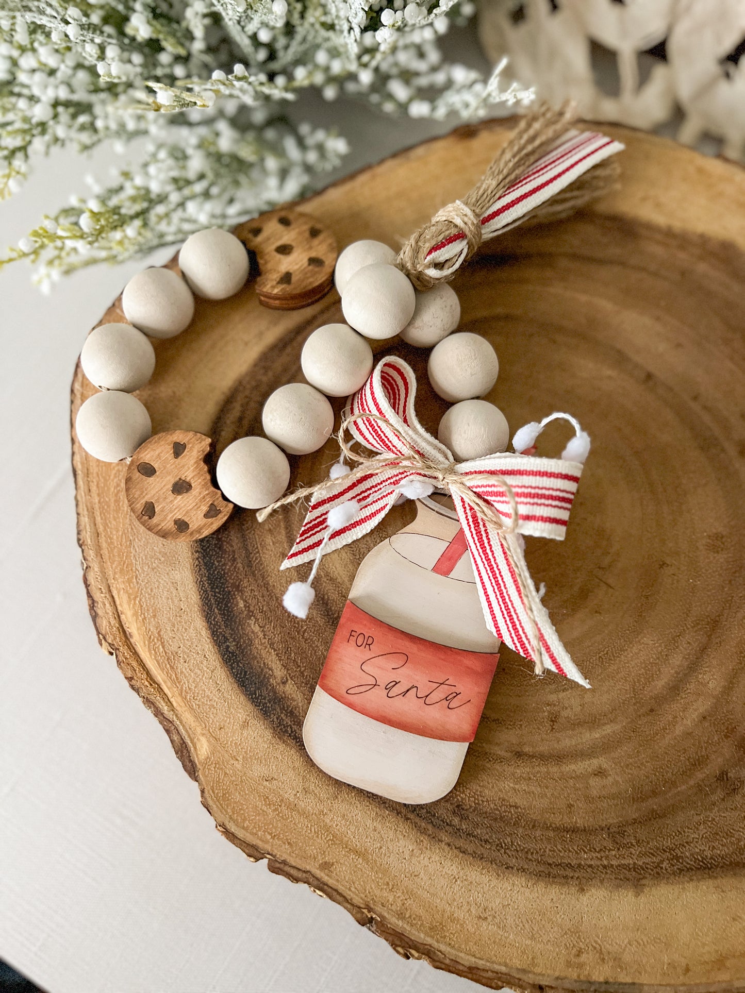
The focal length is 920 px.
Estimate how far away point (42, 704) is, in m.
0.395
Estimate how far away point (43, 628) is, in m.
0.402
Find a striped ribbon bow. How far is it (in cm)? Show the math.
Pixel: (474, 497)
Endpoints: (343, 431), (587, 684)
Size in pixels = √((587 − 343)² + (684 − 431)²) = 351 px
Real size ≈ 11.0 cm
Distance from the camera = focal length × real size / size in pixels = 920 × 11.0 / 351 = 28.8 cm
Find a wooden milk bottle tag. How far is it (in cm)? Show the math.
Pixel: (404, 667)
Endpoints: (378, 792), (443, 498)
Size in pixels = √((443 − 378)² + (792 − 498)²) = 301 px
Real size ≈ 9.6 cm
Distance from the camera = focal length × real size / size in pixels = 920 × 9.6 / 301 = 29.3 cm
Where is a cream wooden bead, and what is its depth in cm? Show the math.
Pixel: (379, 301)
Endpoints: (374, 338), (383, 263)
Size in pixels = √((383 − 374)² + (338 − 263)²) = 76 px
Real size ≈ 2.4 cm
Distance from the camera = focal length × real size / size in pixels = 920 × 2.4 / 76 = 29.1 cm
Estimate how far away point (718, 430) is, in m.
0.322
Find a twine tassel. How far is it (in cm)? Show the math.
Pixel: (496, 186)
Endpoints: (402, 271), (595, 134)
Size in pixels = √((595 − 402)² + (271 − 134)²) = 237 px
Real size ≈ 8.1 cm
Distance from the camera = focal length × real size / size in pixels = 920 × 8.1 / 237 = 31.4 cm
